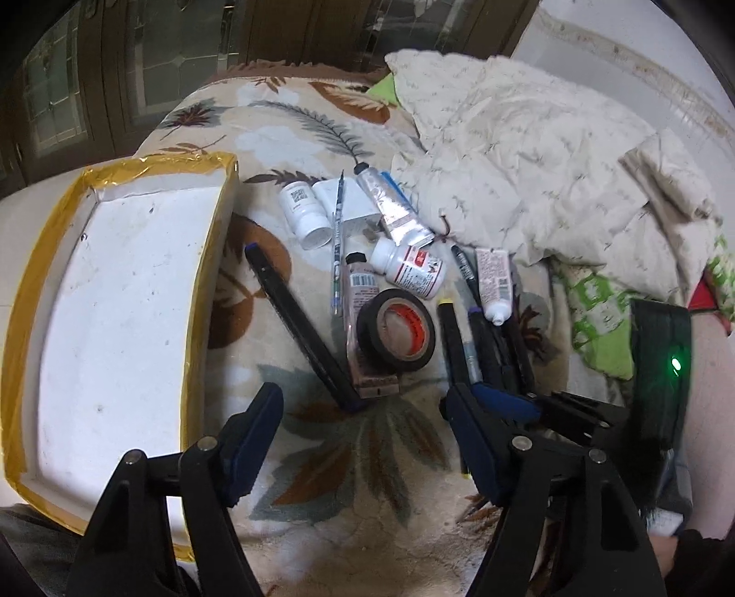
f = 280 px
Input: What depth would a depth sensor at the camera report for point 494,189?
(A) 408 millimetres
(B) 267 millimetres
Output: B
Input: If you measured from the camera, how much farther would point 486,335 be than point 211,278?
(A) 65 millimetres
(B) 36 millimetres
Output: A
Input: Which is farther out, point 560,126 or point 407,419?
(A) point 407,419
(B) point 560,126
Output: B
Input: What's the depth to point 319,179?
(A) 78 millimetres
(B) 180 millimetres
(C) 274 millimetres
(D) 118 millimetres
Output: C
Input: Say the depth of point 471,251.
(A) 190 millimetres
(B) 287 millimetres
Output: B
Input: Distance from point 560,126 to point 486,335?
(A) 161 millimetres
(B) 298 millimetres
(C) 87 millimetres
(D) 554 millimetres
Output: B
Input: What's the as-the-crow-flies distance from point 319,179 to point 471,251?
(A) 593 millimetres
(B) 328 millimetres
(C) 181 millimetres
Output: C
